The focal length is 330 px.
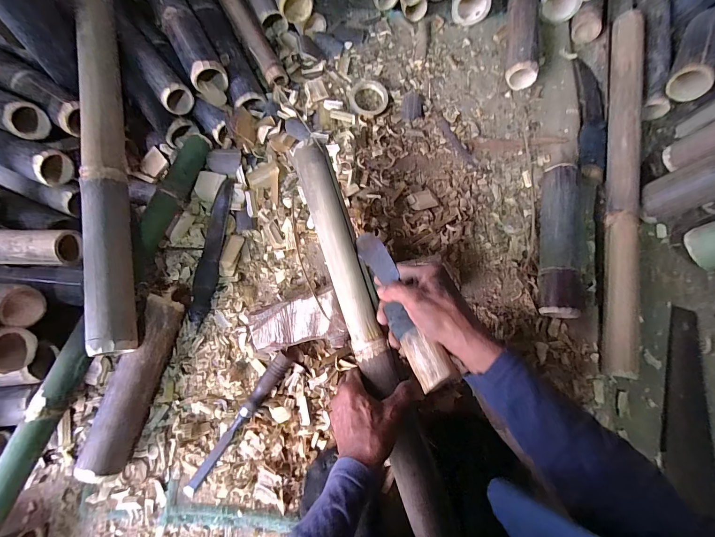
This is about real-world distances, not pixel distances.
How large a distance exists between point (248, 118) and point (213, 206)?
176mm

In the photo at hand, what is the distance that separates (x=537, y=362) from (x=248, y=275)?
49.9 centimetres

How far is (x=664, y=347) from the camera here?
525 mm

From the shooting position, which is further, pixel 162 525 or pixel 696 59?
pixel 696 59

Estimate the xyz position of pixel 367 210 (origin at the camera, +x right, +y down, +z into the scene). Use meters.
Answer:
(0.018, -0.104, 0.594)

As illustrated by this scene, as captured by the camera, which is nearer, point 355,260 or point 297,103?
point 355,260

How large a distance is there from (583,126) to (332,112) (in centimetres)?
47.4

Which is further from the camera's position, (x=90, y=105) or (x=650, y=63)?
(x=650, y=63)

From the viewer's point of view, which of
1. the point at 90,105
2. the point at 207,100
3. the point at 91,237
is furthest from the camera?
the point at 207,100

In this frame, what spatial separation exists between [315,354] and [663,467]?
0.54 meters

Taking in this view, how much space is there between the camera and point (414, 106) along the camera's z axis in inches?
25.53

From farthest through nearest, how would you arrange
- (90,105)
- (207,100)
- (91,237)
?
(207,100)
(90,105)
(91,237)

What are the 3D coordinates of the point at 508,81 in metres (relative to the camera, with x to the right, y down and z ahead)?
(0.292, -0.360, 0.634)

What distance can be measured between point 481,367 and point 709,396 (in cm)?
45.0

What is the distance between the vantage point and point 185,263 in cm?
58.3

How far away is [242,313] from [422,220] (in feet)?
1.14

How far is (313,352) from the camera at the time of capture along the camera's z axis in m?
0.54

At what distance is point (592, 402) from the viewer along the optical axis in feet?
1.66

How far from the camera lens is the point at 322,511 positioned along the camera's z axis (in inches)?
13.02

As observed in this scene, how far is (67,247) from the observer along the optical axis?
48.9cm

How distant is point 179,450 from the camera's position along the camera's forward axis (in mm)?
495

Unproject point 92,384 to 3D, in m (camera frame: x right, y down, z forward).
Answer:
(-0.426, 0.187, 0.528)

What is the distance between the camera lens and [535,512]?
247mm
